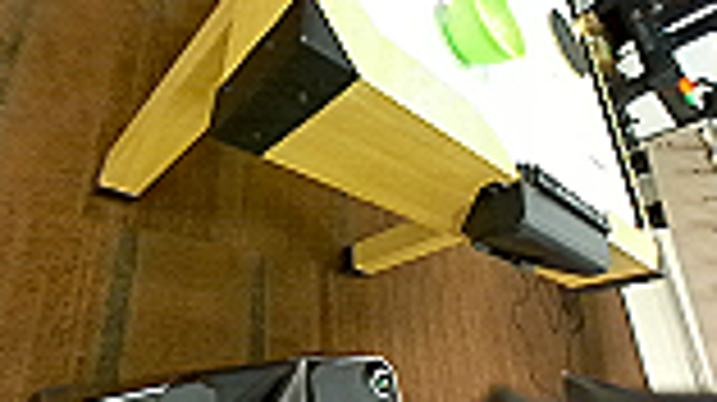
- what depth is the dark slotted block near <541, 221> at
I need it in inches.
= 16.8
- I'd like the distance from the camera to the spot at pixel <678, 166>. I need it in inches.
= 75.3
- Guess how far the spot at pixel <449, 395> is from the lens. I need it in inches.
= 54.3
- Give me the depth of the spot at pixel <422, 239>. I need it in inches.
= 41.3
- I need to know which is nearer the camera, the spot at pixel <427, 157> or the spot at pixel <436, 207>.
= spot at pixel <427, 157>
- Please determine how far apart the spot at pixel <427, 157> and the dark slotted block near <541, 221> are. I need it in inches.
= 5.7
